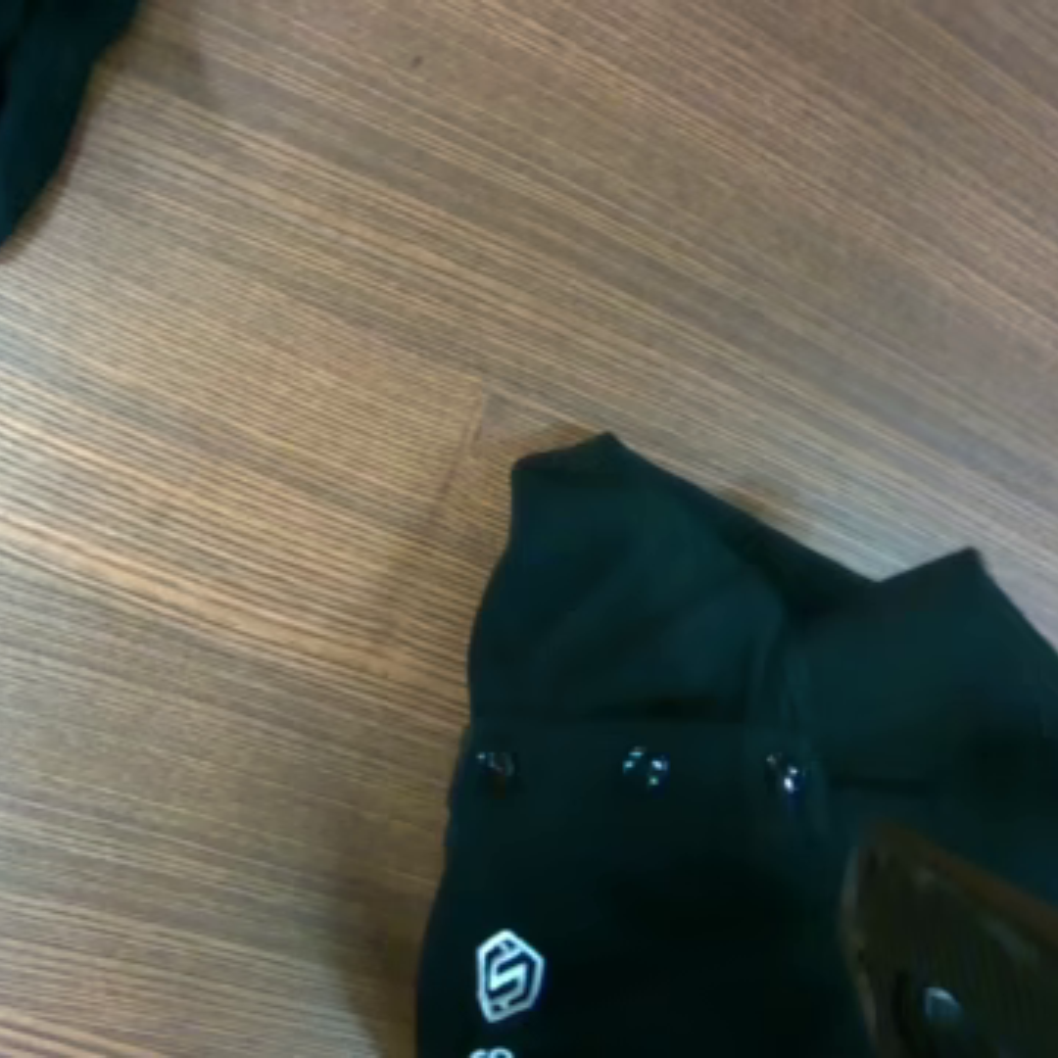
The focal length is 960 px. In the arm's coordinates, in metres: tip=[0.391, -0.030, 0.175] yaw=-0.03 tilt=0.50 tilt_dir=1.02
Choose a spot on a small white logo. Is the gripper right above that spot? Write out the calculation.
Small white logo: pixel (509, 959)
Going straight down, the gripper lands at: (217, 626)
Error right in the image ≈ 0.072 m
Error up in the image ≈ -0.083 m
Image right, in the arm's axes = (cos(yaw), sin(yaw)) = (cos(-0.03), sin(-0.03)) = (1.000, -0.030)
Image up, in the arm's axes = (-sin(yaw), cos(yaw)) = (0.030, 1.000)
Move = error right × image right + error up × image up = 0.072 × (1.000, -0.030) + (-0.083) × (0.030, 1.000) = (0.070, -0.085) m
New position = tip + move = (0.391, -0.030) + (0.070, -0.085) = (0.461, -0.115) m
Length of the move = √(0.070² + (-0.085)²) = 0.110 m
Lined up (within 0.02 m)? 0.110 ≥ 0.02, so no
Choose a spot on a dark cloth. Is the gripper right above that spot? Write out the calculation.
Dark cloth: pixel (841, 700)
Going straight down, the gripper lands at: (217, 626)
Error right in the image ≈ 0.176 m
Error up in the image ≈ -0.021 m
Image right, in the arm's axes = (cos(yaw), sin(yaw)) = (cos(-0.03), sin(-0.03)) = (1.000, -0.030)
Image up, in the arm's axes = (-sin(yaw), cos(yaw)) = (0.030, 1.000)
Move = error right × image right + error up × image up = 0.176 × (1.000, -0.030) + (-0.021) × (0.030, 1.000) = (0.175, -0.026) m
New position = tip + move = (0.391, -0.030) + (0.175, -0.026) = (0.566, -0.056) m
Length of the move = √(0.175² + (-0.026)²) = 0.177 m
Lined up (within 0.02 m)? 0.177 ≥ 0.02, so no
